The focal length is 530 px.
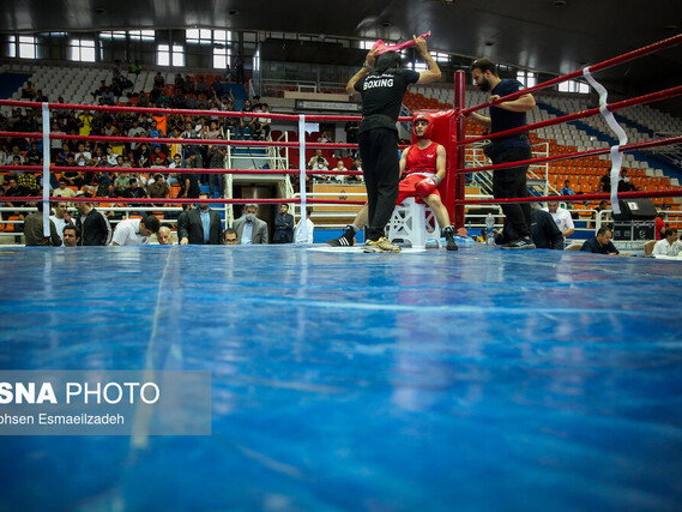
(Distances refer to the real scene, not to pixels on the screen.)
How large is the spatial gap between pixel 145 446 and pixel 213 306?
639mm

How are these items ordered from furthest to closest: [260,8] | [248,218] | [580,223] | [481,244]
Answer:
1. [260,8]
2. [580,223]
3. [248,218]
4. [481,244]

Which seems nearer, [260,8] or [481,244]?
[481,244]

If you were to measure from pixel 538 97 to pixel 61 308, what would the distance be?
19.7 metres

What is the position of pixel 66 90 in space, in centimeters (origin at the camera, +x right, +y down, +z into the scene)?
(-741, -446, 1406)

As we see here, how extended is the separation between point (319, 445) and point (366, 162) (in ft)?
8.15

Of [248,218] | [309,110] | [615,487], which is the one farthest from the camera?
[309,110]

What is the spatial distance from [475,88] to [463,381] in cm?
2016

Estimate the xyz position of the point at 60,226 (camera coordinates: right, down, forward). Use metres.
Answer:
(-2.81, -0.30, 5.21)

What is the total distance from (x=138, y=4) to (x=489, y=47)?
877cm

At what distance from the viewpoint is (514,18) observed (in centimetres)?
1198

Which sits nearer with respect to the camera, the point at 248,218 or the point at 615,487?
the point at 615,487

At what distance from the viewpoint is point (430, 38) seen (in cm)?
1368

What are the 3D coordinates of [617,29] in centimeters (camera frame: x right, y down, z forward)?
(614, -503, 1189)

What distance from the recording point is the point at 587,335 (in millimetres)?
823

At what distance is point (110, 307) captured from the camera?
101cm

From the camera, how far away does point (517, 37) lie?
516 inches

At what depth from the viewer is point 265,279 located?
4.89 ft

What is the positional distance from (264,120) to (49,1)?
5.17 metres

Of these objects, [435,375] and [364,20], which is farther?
[364,20]

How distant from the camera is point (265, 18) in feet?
41.7

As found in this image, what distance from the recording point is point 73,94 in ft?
45.7

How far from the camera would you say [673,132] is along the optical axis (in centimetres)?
1656
